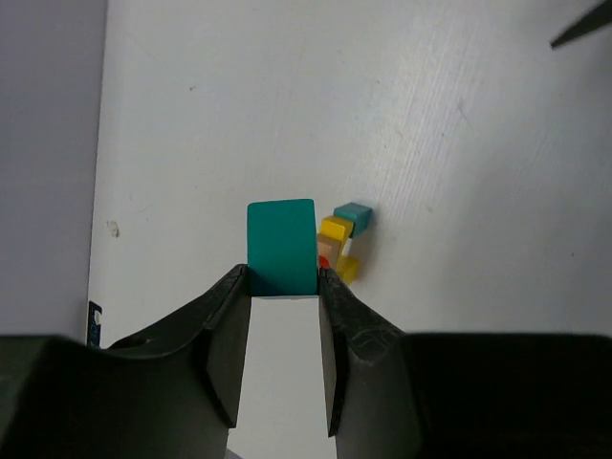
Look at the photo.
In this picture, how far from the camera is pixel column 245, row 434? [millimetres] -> Approximately 558 millimetres
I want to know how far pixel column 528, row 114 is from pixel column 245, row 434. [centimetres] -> Approximately 54.6 centimetres
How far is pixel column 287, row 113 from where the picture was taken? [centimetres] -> Approximately 43.0 centimetres
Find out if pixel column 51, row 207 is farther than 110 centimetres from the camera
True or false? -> False
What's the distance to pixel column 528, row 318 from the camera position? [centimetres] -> Approximately 36.0 centimetres
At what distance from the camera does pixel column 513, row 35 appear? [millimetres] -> Approximately 323 millimetres
